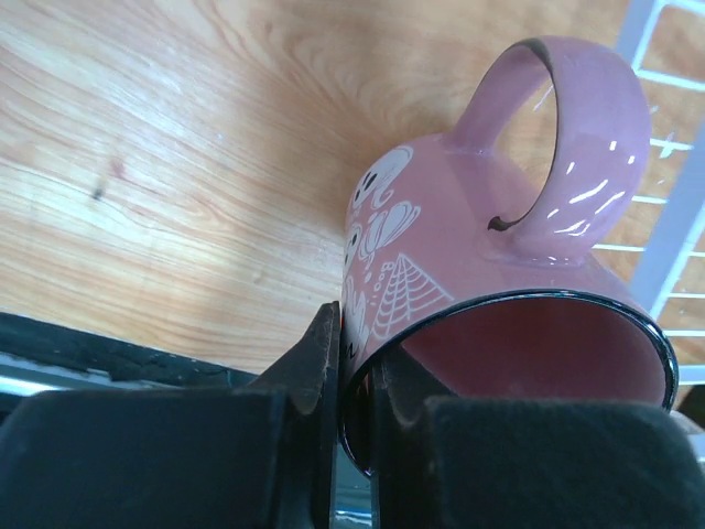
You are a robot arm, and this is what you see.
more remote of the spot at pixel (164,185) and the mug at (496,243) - The spot at pixel (164,185)
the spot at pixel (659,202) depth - 269 millimeters
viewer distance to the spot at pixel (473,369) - 142 millimeters
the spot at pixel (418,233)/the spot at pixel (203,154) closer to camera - The spot at pixel (418,233)
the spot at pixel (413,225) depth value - 118 millimeters
